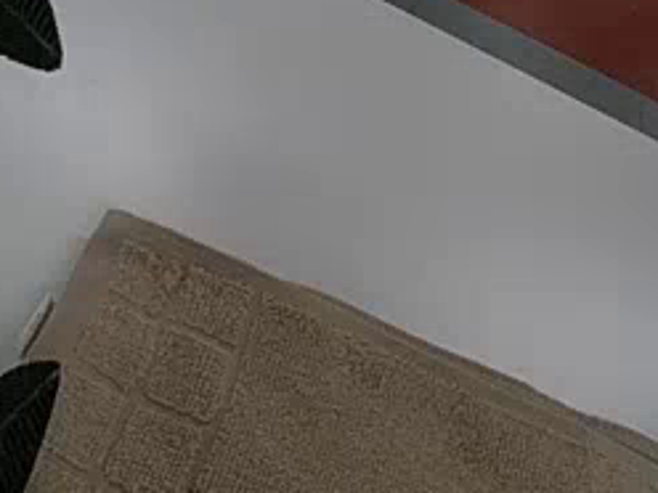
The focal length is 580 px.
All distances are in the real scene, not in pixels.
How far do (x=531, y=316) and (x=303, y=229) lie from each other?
119mm

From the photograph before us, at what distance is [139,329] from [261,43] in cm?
18.2

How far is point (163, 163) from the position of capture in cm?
25.9

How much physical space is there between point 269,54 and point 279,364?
0.178 m

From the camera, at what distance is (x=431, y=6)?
1.875m

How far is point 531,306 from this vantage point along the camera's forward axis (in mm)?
290

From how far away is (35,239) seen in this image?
222 mm

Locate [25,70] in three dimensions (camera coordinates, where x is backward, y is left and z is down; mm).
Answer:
(-259, 145, -84)

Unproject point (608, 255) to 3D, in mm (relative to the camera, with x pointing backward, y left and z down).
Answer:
(-326, -153, 5)

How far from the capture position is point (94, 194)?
240mm

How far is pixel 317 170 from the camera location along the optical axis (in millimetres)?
287

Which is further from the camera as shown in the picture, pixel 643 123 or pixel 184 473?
pixel 643 123

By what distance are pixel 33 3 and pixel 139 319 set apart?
12.1 centimetres

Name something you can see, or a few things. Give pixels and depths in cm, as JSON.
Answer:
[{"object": "towel", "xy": [325, 417], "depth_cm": 22.9}]

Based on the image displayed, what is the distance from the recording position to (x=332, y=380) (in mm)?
237

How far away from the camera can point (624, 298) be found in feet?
1.029

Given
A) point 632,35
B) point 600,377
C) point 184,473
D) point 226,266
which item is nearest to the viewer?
point 184,473
